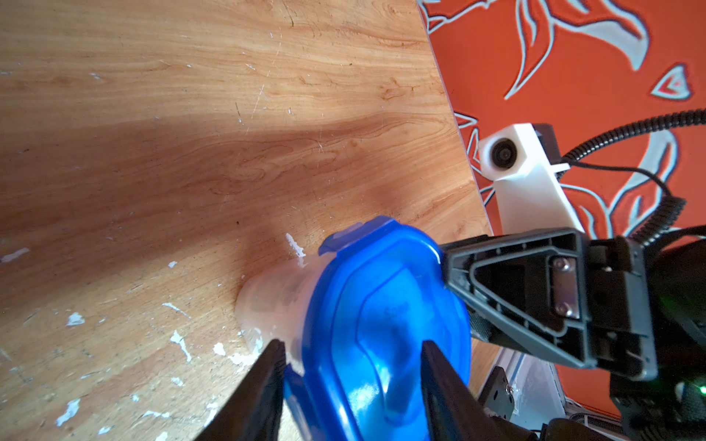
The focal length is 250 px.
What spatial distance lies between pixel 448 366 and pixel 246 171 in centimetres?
19.9

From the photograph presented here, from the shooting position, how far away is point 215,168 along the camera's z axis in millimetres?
197

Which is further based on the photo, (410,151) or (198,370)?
(410,151)

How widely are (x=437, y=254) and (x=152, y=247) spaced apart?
7.15 inches

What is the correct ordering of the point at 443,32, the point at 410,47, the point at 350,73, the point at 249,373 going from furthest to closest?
the point at 443,32
the point at 410,47
the point at 350,73
the point at 249,373

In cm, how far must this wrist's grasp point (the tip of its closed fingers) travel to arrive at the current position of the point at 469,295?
6.3

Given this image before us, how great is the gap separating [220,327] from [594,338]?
236 mm

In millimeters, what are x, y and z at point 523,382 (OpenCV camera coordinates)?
(303, 288, 448)

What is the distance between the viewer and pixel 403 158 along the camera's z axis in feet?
1.139

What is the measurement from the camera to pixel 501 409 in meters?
0.381

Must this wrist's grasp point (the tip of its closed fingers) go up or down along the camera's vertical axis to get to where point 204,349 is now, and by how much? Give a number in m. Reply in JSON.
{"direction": "down", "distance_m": 0.039}

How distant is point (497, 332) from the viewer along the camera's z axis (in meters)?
0.147

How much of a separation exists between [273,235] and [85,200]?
0.117m

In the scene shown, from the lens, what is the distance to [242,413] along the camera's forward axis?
63 mm

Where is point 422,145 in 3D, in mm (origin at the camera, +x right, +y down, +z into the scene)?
(101, -98, 381)

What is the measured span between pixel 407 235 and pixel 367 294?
0.099ft

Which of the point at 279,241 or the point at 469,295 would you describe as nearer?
the point at 469,295

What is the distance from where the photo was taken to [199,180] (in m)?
0.189

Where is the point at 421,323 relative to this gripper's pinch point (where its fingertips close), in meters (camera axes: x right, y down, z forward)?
(0.027, -0.007, 0.009)

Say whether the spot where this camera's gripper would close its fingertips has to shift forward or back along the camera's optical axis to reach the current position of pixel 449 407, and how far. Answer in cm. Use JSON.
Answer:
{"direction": "back", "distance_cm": 2.9}

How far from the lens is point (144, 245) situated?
0.163 meters

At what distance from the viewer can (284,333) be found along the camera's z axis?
105 mm

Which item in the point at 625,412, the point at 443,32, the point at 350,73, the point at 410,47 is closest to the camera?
the point at 625,412

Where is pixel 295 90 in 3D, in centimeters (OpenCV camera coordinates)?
(-6.4, -11.9, 25.6)

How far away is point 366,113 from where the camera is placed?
31.7cm

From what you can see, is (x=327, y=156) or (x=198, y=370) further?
(x=327, y=156)

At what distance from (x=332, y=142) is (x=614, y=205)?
1.572 ft
